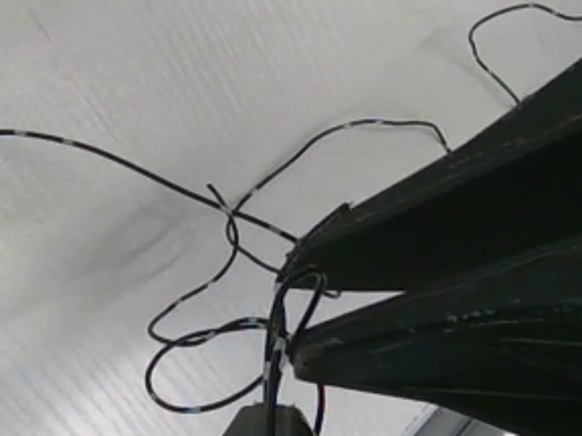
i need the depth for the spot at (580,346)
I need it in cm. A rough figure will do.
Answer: Looks like 14cm.
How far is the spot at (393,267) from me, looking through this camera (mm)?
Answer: Close to 158mm.
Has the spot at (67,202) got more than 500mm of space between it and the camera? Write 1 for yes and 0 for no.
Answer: 0
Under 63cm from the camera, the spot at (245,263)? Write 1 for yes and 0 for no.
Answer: 1
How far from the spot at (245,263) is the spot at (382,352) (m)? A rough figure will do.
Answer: ~0.14m
